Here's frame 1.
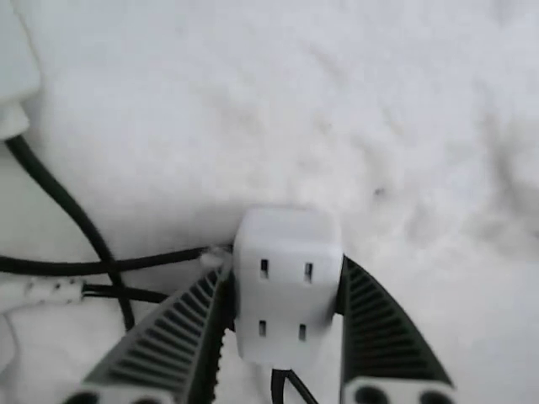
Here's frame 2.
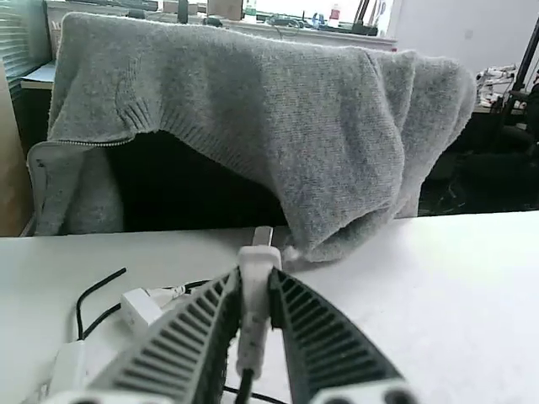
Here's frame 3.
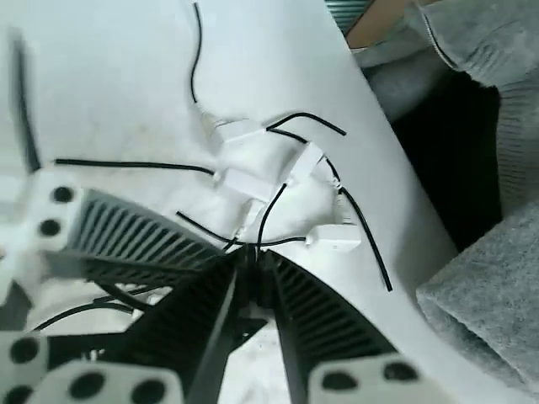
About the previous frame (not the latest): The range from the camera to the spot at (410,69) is 0.42 meters.
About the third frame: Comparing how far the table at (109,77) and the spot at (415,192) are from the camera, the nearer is the table at (109,77).
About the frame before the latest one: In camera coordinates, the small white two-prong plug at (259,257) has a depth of 0.13 meters.
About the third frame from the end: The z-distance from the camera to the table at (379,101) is 0.12 meters.
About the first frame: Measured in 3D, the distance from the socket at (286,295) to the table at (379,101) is 0.07 meters.
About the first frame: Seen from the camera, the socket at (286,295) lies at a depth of 0.12 meters.
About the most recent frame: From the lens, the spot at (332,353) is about 0.08 meters away.
